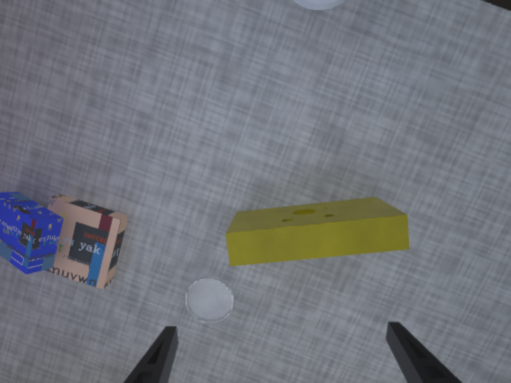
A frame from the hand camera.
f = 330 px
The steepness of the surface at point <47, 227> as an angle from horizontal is 68°.
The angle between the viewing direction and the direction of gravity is 10°.
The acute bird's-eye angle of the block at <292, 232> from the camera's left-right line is 7°.
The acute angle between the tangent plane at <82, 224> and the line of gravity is 90°.
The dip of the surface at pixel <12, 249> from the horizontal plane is 22°.
